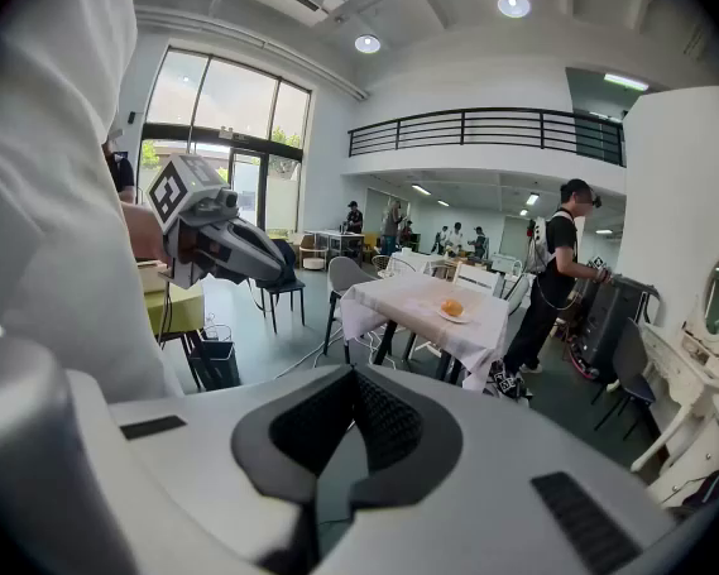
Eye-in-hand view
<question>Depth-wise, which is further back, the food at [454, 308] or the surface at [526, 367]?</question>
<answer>The surface at [526, 367] is farther.</answer>
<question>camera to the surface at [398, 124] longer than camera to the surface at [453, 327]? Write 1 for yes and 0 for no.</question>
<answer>1</answer>
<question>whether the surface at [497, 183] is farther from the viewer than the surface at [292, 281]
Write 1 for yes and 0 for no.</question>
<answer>1</answer>
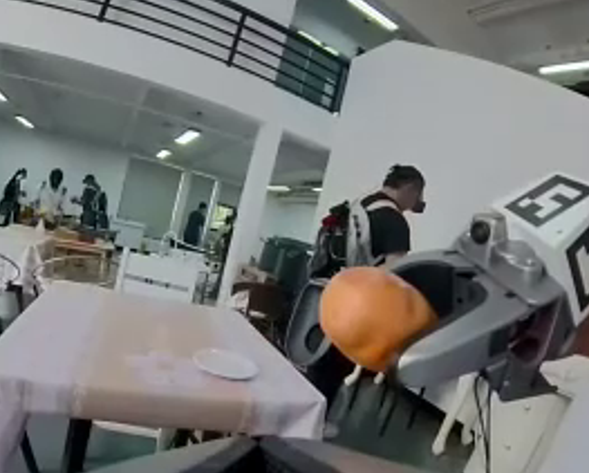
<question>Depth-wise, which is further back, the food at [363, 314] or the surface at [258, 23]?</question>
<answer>The surface at [258, 23] is farther.</answer>
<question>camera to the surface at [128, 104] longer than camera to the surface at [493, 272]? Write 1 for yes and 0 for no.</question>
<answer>1</answer>
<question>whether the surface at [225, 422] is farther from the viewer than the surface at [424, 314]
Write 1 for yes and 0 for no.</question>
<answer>1</answer>
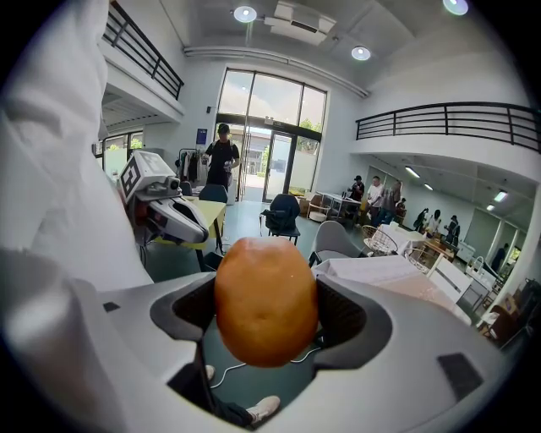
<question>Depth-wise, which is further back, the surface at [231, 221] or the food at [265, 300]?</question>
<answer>The surface at [231, 221] is farther.</answer>
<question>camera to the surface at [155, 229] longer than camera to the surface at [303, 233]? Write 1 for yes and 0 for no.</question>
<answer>0</answer>
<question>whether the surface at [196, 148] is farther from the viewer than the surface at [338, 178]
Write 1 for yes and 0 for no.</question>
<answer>0</answer>
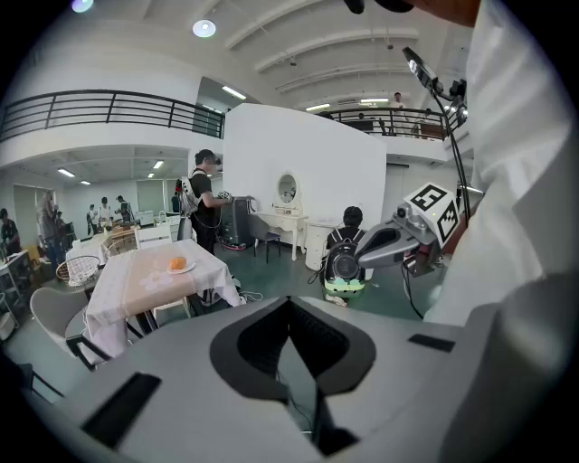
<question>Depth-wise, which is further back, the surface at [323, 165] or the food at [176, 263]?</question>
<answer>The surface at [323, 165] is farther.</answer>
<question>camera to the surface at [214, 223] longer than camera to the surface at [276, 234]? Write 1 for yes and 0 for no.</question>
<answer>0</answer>
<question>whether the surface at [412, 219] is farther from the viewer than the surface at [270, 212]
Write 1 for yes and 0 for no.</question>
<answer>0</answer>
